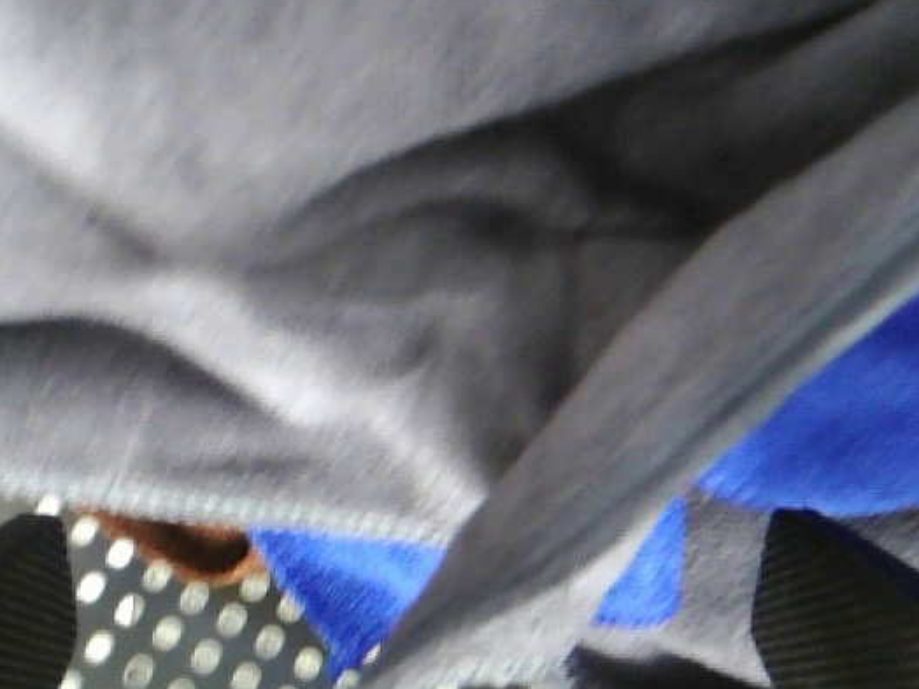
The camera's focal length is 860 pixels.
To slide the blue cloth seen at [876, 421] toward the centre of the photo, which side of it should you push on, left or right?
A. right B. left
A
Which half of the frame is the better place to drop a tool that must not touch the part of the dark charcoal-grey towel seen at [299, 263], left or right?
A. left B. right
B
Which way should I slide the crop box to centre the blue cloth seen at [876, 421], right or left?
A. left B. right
B
